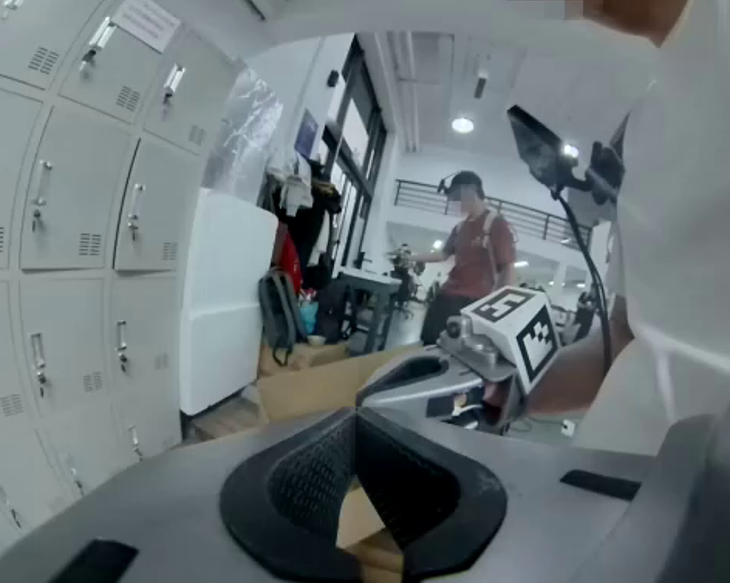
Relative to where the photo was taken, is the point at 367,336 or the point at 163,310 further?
the point at 367,336

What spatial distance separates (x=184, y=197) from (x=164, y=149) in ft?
0.636

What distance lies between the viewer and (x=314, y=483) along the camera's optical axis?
69 millimetres

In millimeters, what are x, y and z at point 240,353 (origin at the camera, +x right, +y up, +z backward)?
(-684, -344, -1162)

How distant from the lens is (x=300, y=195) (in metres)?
1.781

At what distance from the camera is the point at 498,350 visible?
0.189 m

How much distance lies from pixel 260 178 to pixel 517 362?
1.354m

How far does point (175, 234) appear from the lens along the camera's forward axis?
0.711 metres

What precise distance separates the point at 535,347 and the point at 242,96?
1.300 metres

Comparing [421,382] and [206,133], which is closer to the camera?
[421,382]

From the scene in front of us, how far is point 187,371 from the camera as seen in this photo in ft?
2.717

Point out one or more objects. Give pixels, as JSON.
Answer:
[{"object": "red shirt", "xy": [477, 249]}]

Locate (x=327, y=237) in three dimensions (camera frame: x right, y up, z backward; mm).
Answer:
(-350, 508, -2127)

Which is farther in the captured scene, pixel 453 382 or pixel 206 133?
pixel 206 133

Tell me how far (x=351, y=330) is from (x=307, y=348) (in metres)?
0.394

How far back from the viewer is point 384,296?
171.6cm

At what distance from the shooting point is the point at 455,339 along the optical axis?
0.744ft

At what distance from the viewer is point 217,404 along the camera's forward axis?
108.9 cm
